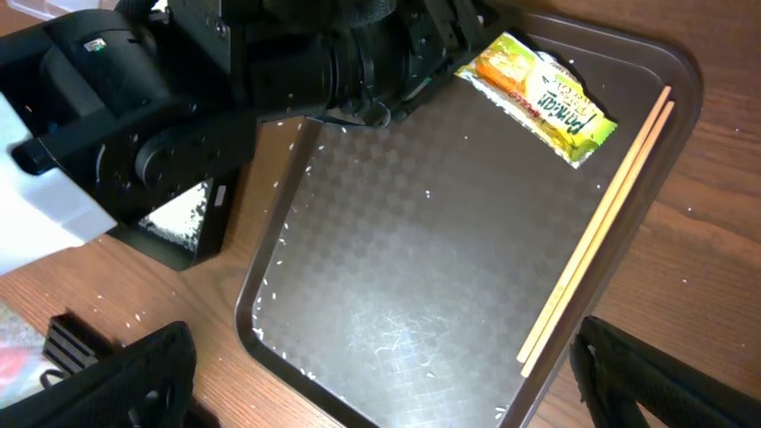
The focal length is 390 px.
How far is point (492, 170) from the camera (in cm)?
33.2
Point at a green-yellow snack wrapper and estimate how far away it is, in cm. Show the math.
Pixel: (529, 85)
Edge pixels: (518, 122), (562, 67)
Span in pixels = √((562 - 518)² + (122 - 67)²) = 70 px
Physical span ≈ 5.3 cm
Distance from the camera = focal length × physical span / span in pixels = 390 × 5.3 / 70 = 29.5 cm
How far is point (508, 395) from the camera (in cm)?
33.0
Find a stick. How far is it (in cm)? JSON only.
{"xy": [603, 207], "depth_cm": 30.1}
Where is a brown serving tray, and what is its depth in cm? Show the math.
Pixel: (432, 213)
Edge pixels: (306, 124), (603, 288)
Span in pixels = √((603 - 306)² + (288 - 124)²) = 339 px
Physical span ≈ 30.7 cm
Distance from the camera = focal length × physical span / span in pixels = 390 × 30.7 / 339 = 35.3 cm
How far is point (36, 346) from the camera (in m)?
0.586
